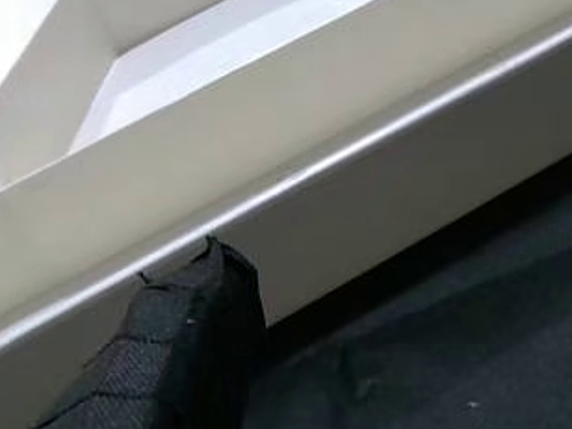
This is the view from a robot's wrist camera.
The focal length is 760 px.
Please tell me the depth of point column 548, row 212 as seen from the camera. Don't use digits.
Fifteen centimetres

Please tell me the depth of point column 504, row 372 as seen from the camera. Don't use digits.
Thirteen centimetres

Please tell me the depth of point column 442, row 409 as seen from the camera. Don't use digits.
Thirteen centimetres

